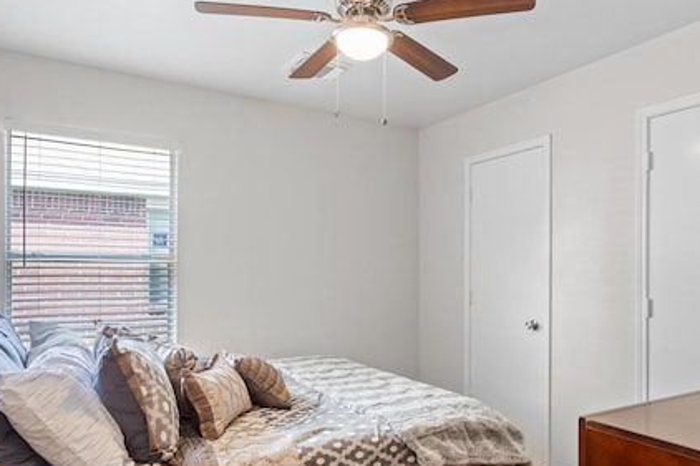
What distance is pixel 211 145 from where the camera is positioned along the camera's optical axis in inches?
143

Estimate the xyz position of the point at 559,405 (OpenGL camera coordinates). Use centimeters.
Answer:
(136, -112, -321)

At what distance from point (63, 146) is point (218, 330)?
1.54 metres

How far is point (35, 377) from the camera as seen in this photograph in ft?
4.88

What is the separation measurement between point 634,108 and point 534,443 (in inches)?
87.3

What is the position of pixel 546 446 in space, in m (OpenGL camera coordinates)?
(1.30, -1.42, -3.26)

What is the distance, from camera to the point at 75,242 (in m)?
3.16

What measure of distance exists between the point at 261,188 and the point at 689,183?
8.87 ft

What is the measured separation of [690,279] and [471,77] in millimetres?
1755

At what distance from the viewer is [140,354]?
72.5 inches

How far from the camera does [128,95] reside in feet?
10.9

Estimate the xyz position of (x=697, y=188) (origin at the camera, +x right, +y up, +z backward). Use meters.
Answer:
(1.78, 0.23, -2.59)

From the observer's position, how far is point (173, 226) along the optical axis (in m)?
3.46

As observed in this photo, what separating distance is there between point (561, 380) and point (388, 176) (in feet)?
7.09

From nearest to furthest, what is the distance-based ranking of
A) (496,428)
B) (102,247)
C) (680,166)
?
1. (496,428)
2. (680,166)
3. (102,247)

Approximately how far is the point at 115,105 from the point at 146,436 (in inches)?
93.3

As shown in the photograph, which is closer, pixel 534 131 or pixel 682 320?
pixel 682 320

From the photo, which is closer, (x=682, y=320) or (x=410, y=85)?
(x=682, y=320)

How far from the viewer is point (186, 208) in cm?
351

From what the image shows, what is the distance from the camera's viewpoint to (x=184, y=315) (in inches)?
135

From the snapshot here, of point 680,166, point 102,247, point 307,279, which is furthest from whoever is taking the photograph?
point 307,279

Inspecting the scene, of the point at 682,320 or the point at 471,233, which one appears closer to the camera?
the point at 682,320

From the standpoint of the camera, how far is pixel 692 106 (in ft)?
8.61
